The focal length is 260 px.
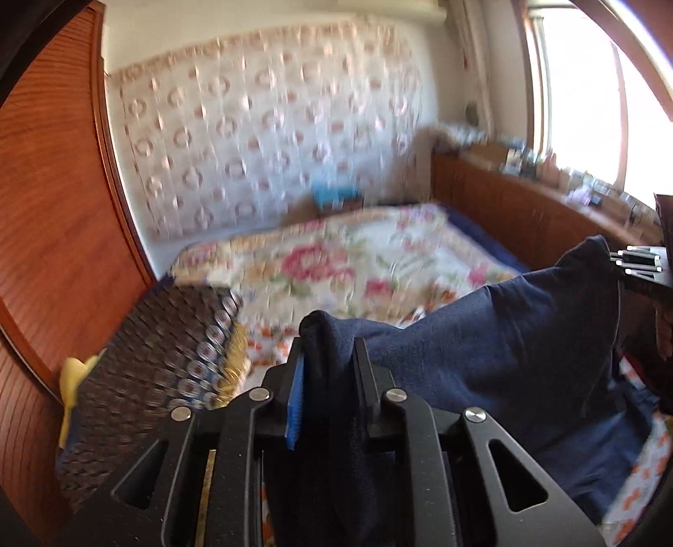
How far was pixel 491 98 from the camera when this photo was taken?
4.316 feet

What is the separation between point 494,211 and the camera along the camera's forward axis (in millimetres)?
1417

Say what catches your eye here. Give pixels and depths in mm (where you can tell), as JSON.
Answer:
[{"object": "navy blue garment", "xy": [505, 345]}, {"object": "dark woven pillow", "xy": [160, 358], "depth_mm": 184}, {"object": "wooden wardrobe", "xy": [51, 211]}, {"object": "floral blanket", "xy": [337, 261], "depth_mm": 987}, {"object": "yellow plush", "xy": [74, 375]}]

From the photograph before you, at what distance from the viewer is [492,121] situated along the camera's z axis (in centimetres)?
141.4

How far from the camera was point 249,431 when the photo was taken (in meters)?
0.059

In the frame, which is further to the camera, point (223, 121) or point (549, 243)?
point (223, 121)

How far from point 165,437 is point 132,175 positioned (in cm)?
216.8

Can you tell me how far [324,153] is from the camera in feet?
5.705

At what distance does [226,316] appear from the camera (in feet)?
0.785

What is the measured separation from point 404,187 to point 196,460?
216.1cm

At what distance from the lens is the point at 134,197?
152.3cm

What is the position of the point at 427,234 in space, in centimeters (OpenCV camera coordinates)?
(44.2, -22.2, 110.4)

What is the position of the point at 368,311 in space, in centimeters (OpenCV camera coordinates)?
(11.4, 8.1, 75.2)

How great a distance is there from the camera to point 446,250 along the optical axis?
975 mm

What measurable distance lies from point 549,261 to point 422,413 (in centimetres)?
158.1

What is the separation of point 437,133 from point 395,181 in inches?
21.56

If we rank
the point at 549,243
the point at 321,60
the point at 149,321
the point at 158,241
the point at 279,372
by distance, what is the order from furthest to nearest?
the point at 158,241 → the point at 321,60 → the point at 549,243 → the point at 149,321 → the point at 279,372

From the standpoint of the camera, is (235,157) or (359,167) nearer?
(235,157)
